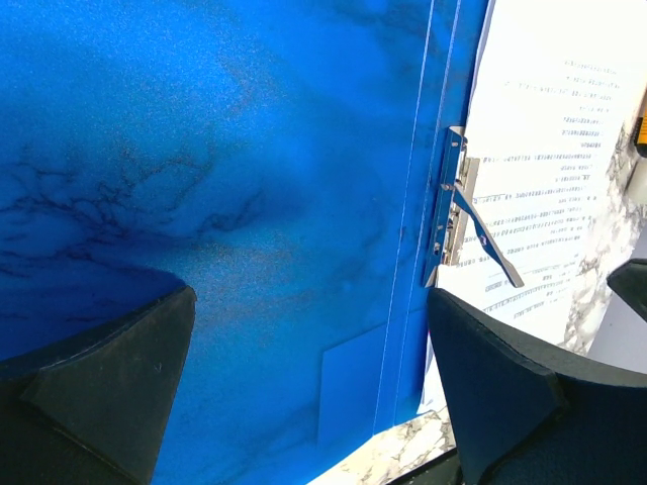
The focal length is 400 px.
[request] Estimate how far from the lens pixel column 206, row 283 is.
[reply] Maybe 15.6 cm.
[request] Tell me the distance from the viewpoint to pixel column 436, row 157.
[reply] The depth is 22.1 cm.
[request] Check whether the distance from the camera to pixel column 458, row 32 is below 9 cm.
[reply] No
[request] Along the viewing direction, how far away is pixel column 234, row 291?
[reply] 16.6 cm.
[request] Depth estimate for pixel column 356, row 66, please.
[reply] That's 16.8 cm.
